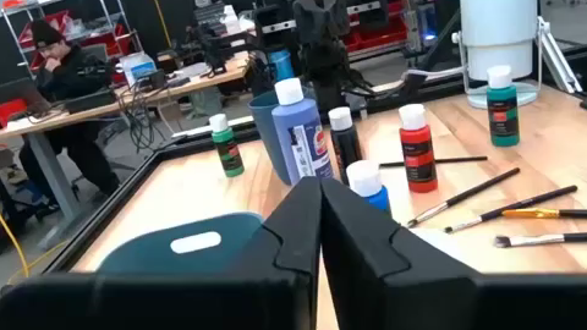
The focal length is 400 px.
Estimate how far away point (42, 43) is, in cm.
276.3
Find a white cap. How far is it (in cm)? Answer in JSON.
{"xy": [363, 169], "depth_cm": 32.9}
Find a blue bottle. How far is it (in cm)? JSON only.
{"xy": [296, 114], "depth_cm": 41.3}
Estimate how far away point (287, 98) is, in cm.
42.2
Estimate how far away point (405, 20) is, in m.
4.28
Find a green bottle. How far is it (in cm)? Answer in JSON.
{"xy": [223, 133], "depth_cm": 62.2}
